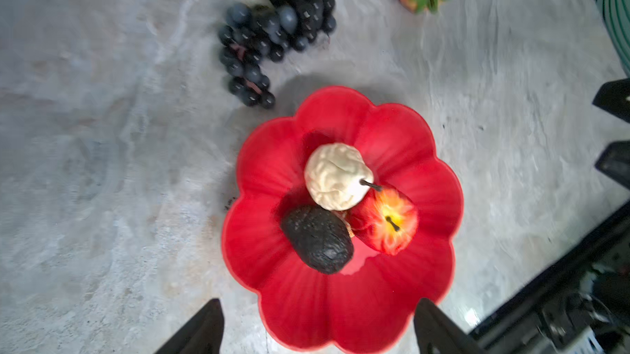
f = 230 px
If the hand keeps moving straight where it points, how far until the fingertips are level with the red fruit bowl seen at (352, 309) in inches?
4.1 inches
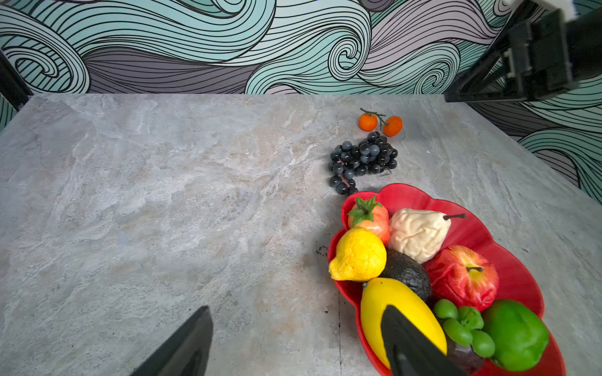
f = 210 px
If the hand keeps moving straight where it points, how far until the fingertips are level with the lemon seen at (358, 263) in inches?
3.9 inches
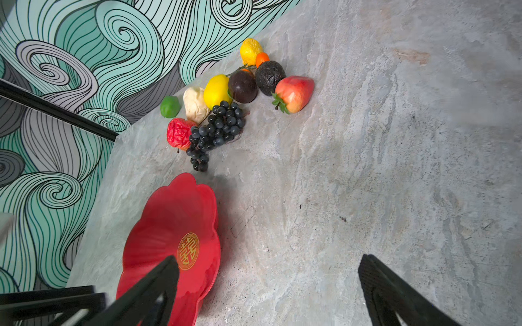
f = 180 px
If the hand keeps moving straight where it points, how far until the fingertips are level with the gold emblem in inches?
7.1 inches
